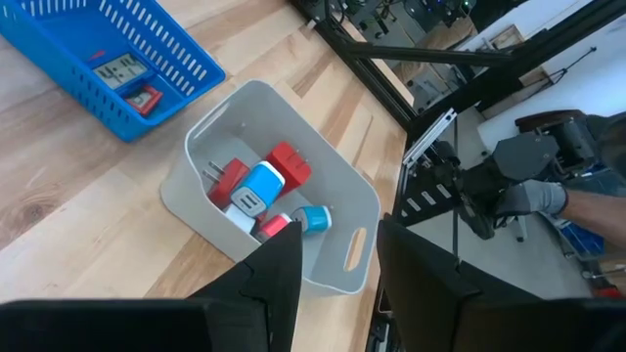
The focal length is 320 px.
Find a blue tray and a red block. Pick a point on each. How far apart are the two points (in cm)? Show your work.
Blue tray: pixel (74, 34), depth ≈ 29.0 cm
Red block: pixel (284, 156), depth ≈ 32.4 cm
Difference in the image plane ≈ 22.1 cm
Depth difference = 32.4 − 29.0 = 3.4 cm
Distance = √(difference in the image plane² + depth difference²) = √(22.1² + 3.4²) = 22.4 cm
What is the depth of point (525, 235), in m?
3.945
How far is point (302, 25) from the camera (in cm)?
61.1
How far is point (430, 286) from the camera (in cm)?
6.9
